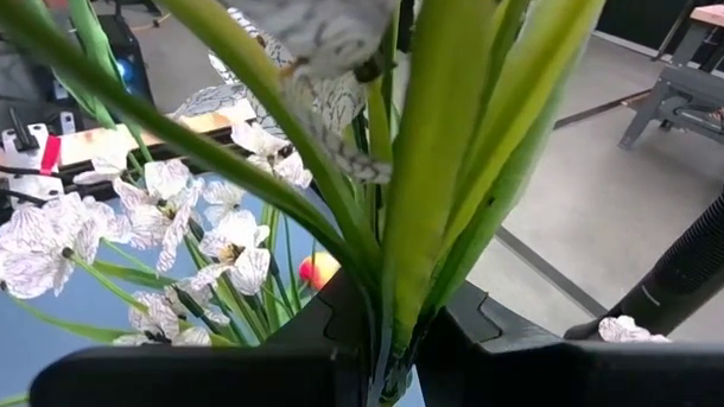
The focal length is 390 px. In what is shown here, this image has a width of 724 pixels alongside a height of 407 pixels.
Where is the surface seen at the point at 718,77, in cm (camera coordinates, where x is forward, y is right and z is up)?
(210.2, 194.9, 68.6)

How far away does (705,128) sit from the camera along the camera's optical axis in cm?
225.0

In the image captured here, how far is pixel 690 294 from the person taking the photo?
102.5cm

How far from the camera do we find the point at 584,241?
1845 millimetres

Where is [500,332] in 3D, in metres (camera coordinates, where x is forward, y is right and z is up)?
(0.062, 0.022, -0.021)

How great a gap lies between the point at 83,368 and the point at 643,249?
2.285 metres

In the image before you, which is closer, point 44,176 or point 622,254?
point 44,176

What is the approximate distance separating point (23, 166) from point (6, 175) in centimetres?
2.6

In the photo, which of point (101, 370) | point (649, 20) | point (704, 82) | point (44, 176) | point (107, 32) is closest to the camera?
point (101, 370)

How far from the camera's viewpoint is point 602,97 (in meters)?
3.123

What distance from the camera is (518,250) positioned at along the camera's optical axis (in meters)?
1.750

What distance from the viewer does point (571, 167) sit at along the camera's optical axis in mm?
2328

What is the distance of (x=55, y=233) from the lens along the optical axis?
13.2 centimetres

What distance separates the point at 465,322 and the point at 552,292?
1741 mm

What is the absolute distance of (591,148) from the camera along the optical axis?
252.4 centimetres

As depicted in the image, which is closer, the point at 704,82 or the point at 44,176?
the point at 44,176

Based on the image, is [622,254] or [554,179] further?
[554,179]

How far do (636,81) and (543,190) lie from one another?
227.2 centimetres

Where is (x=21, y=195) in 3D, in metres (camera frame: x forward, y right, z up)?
(0.429, -0.385, 0.009)

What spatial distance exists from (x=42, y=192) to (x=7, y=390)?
0.229 meters

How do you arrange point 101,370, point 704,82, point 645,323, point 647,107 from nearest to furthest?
point 101,370 → point 645,323 → point 704,82 → point 647,107

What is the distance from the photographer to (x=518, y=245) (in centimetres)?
178.5

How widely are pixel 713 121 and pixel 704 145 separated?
1.852 ft
